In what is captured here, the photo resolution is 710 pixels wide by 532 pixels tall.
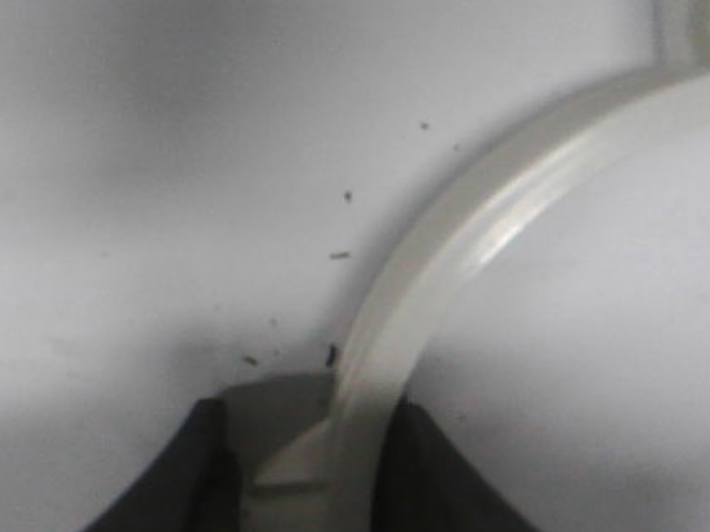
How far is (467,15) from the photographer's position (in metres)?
0.11

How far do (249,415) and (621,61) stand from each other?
7.3cm

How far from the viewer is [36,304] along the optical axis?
0.11 m

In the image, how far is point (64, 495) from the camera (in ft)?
0.38

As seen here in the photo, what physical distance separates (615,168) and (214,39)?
0.06 m

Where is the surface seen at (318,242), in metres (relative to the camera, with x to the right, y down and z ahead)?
(-0.005, -0.003, 0.116)

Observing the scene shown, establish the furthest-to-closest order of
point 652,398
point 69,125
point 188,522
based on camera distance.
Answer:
point 652,398 → point 69,125 → point 188,522

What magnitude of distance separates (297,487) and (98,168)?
5.3 centimetres

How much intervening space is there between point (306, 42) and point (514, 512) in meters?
0.07

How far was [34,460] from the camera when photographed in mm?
115

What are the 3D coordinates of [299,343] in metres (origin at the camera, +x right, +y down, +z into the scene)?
(-0.008, 0.011, 0.118)

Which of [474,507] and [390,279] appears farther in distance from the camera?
[390,279]

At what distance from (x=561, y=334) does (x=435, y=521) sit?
0.150 ft

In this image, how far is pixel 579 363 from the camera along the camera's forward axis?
0.13 m

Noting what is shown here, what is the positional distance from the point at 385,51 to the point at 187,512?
0.07 meters

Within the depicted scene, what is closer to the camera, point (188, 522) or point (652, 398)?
point (188, 522)

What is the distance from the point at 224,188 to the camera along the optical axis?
0.369 feet

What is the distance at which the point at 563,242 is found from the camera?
0.12m

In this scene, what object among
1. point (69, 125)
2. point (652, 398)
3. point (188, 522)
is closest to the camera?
point (188, 522)

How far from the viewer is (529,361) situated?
0.409 feet

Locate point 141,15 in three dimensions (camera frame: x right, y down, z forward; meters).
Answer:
(-0.028, -0.033, 0.107)

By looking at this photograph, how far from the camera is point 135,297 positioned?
113 mm
